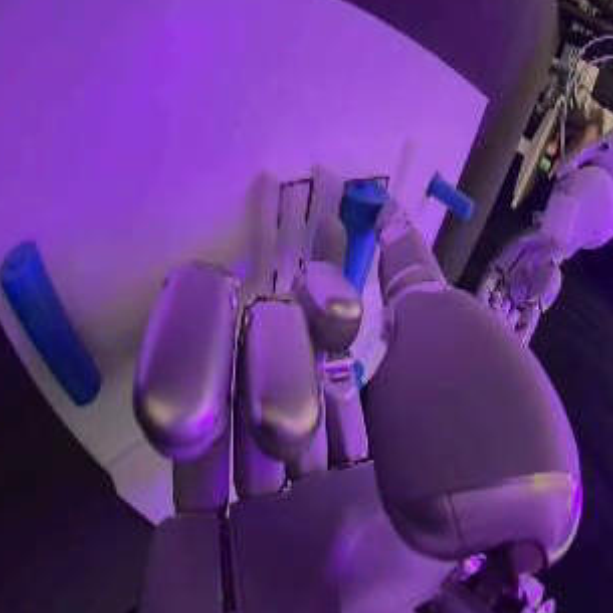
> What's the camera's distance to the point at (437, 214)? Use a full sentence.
Relative to the camera, the point at (437, 214) sits at a depth of 10.8 in.
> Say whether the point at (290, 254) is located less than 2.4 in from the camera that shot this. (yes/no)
no
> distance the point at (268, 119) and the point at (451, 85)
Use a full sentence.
The distance from the point at (268, 119) to the point at (451, 85) is 6.4 in.
